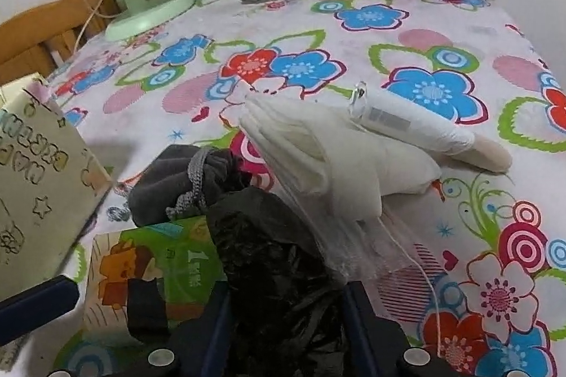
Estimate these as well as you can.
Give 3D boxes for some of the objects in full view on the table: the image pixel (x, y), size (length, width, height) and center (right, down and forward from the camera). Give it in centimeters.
1. white folded cloth: [312, 149], [8.5, 4.8, 6.0], [2.7, -0.1, 14.6] cm

